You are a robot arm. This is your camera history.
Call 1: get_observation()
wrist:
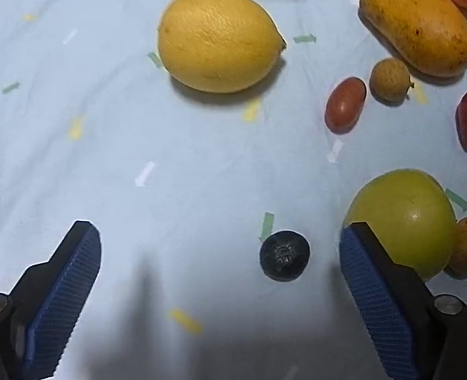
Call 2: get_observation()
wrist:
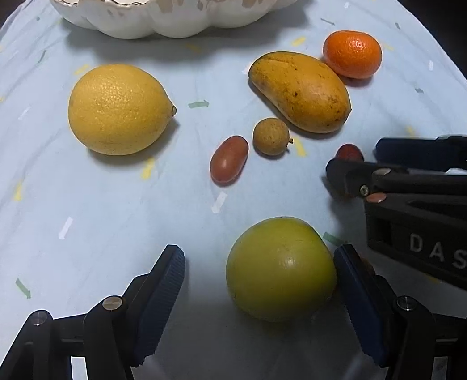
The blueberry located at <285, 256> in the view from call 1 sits 6 inches from the camera.
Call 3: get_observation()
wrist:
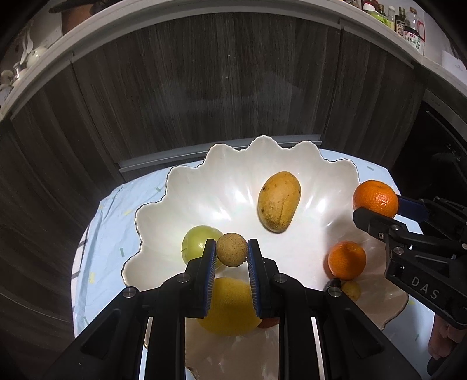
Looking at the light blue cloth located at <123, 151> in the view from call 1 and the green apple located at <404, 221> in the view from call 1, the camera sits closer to the green apple.
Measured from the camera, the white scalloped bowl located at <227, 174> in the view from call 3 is 9 inches away.
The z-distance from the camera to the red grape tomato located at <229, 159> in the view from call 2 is 6 inches.
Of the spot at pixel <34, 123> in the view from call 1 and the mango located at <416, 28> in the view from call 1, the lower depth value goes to the mango located at <416, 28> in the view from call 1.
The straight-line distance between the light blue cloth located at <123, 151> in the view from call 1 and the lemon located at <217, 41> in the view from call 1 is 3 inches.
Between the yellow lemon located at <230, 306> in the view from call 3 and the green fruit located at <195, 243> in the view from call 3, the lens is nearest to the yellow lemon.
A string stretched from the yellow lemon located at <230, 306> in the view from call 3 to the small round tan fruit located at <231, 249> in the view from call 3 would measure 2 inches.
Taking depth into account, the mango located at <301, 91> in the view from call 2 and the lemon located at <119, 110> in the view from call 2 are 4 inches apart.
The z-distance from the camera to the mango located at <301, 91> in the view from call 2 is 6 inches.
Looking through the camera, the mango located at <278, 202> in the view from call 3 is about 8 inches away.
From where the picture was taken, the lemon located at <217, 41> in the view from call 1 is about 7 inches away.
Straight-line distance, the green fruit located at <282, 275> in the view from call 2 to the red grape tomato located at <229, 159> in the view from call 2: 3 inches.
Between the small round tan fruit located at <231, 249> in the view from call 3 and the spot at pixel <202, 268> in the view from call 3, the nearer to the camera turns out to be the spot at pixel <202, 268> in the view from call 3.
